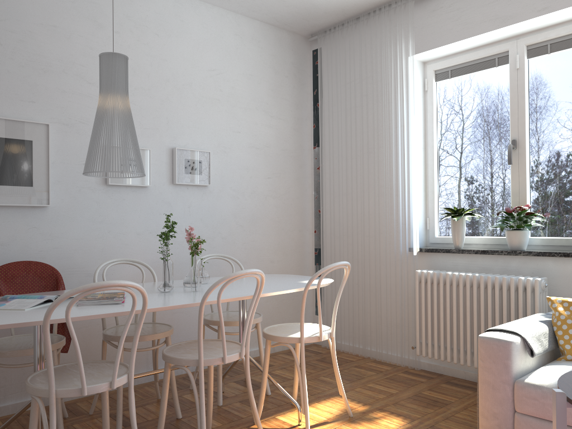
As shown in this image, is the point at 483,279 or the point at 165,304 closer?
the point at 165,304

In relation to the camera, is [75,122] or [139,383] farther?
[139,383]

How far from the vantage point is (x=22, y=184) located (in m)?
3.01

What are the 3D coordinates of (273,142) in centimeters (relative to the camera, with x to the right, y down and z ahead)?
(-11, -72, 442)

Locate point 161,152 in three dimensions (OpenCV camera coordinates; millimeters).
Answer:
(-928, -523, 3681)

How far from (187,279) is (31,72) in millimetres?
1653

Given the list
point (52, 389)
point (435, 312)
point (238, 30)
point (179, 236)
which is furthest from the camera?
point (238, 30)

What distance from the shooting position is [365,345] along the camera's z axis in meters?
4.15

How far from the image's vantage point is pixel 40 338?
2.22m

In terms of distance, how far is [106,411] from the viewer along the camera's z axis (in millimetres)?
2215

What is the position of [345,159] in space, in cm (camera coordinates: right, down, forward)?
(52, -56, 433)

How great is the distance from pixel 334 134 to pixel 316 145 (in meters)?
0.32

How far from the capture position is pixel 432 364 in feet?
12.3

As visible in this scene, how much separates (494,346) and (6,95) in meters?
3.05

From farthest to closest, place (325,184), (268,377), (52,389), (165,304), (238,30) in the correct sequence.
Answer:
(325,184) → (238,30) → (268,377) → (165,304) → (52,389)

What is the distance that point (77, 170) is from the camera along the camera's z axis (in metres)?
3.28

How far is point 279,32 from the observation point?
14.7 feet

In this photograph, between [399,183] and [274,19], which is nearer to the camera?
[399,183]

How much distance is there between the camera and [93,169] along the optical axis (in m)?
2.30

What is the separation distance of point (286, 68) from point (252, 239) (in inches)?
63.5

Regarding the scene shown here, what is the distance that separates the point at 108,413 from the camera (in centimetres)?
222

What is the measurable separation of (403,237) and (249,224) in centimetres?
128

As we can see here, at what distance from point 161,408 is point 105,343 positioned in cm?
76
